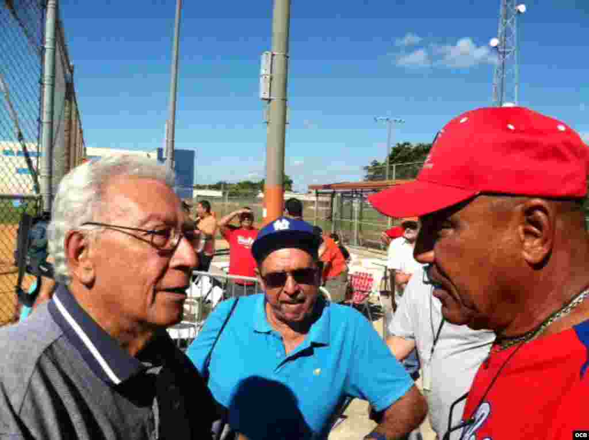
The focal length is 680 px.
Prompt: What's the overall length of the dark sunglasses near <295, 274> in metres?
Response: 0.14

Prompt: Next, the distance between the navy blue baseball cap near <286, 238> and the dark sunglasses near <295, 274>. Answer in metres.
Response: 0.10

